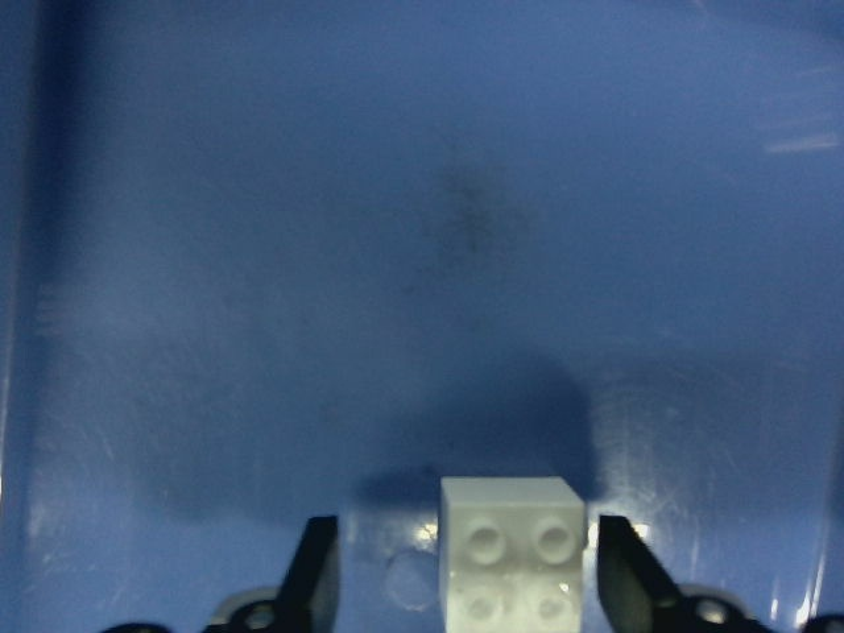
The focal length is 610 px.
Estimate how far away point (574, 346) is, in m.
0.158
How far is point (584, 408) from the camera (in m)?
0.159
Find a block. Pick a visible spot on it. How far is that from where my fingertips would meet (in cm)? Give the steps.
Where the fingertips would meet: pixel (472, 537), depth ≈ 16.0 cm
Block: pixel (511, 530), depth ≈ 14.1 cm
Forward = object depth − fingertip depth = 14.1 − 16.0 = -1.9 cm
Right of the fingertips ≈ 0.7 cm
Down from the fingertips ≈ -0.9 cm
Total distance = √(forward² + right² + down²) = √((-1.9)² + 0.7² + (-0.9)²) = 2.2 cm
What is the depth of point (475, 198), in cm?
15.4
